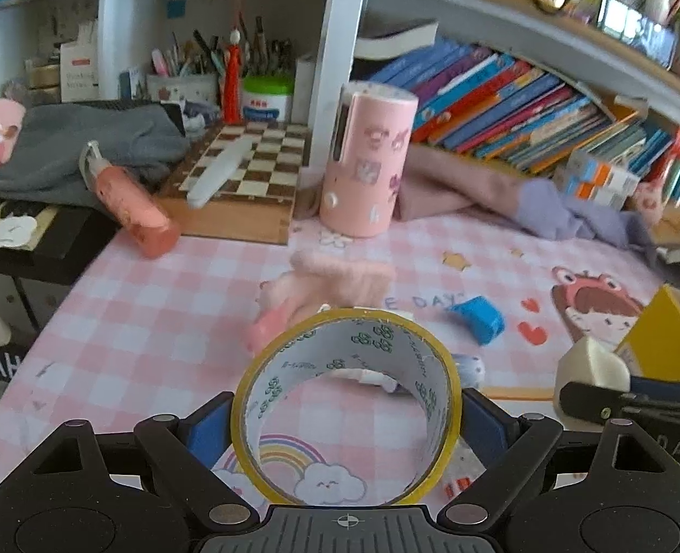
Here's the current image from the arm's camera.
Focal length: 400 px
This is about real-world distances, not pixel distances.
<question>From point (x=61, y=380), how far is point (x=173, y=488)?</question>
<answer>About 25.8 centimeters</answer>
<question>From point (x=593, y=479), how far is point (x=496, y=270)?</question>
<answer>About 41.5 centimeters</answer>
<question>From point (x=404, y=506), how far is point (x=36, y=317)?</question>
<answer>About 123.0 centimeters</answer>
